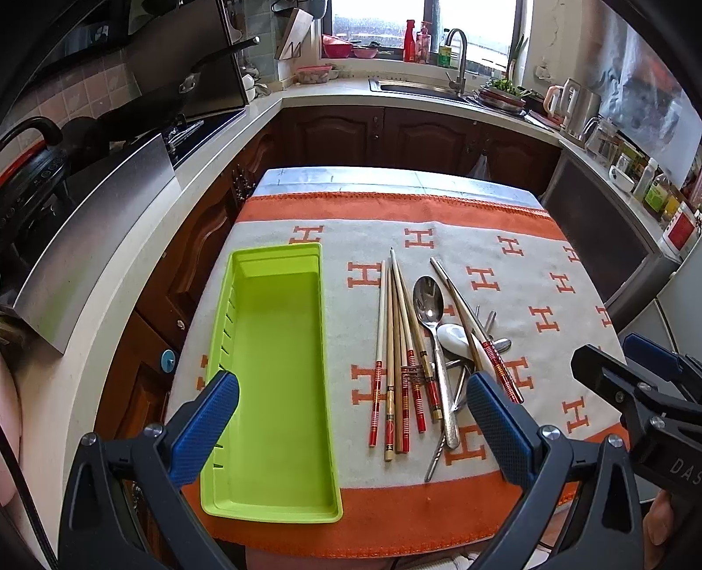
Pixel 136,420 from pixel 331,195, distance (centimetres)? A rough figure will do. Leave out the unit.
49
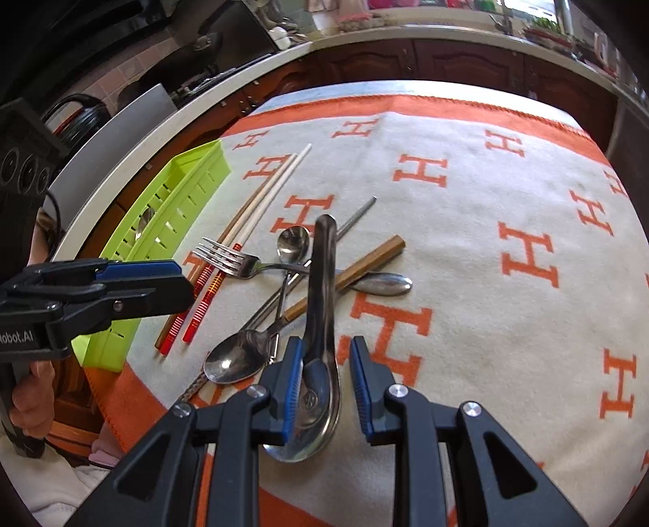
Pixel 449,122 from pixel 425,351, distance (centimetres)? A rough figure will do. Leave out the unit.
26
